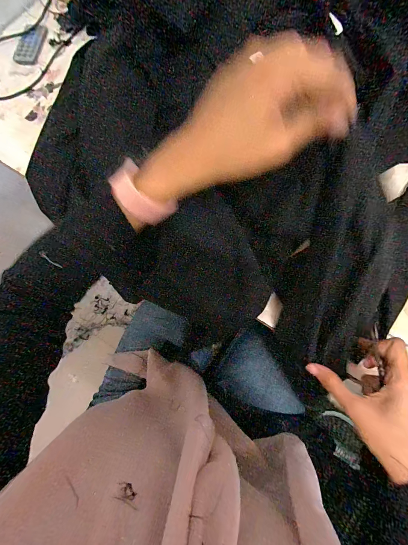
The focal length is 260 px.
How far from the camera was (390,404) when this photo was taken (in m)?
0.245

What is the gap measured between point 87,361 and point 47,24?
102.0 cm

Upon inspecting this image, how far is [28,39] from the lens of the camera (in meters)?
0.442

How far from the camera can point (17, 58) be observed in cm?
42.9

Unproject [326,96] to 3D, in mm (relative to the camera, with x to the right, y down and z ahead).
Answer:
(86, -123, 181)

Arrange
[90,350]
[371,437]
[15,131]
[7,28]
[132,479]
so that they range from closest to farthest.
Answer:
1. [132,479]
2. [371,437]
3. [15,131]
4. [7,28]
5. [90,350]

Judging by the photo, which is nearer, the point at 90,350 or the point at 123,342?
the point at 123,342

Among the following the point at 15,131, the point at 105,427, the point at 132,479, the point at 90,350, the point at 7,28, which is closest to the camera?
the point at 132,479

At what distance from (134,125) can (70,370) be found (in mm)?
1003

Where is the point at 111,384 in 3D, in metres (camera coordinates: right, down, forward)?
(-0.163, 0.196, 0.453)

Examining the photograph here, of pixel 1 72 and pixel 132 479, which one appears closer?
pixel 132 479

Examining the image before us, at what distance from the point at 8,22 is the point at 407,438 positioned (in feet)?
2.754

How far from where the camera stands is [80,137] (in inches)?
13.68

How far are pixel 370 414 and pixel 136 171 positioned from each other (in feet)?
1.015

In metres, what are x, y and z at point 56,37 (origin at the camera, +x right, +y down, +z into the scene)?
(-0.252, -0.402, 0.443)

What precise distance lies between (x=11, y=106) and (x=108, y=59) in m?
0.186

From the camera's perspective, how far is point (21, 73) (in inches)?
16.62

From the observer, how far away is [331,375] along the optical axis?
28.3 centimetres

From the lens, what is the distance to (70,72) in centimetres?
37.5

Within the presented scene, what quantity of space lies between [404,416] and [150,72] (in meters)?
0.494

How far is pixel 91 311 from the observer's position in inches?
42.55

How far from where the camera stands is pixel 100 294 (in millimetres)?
1095

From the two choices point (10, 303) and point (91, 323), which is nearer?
point (10, 303)
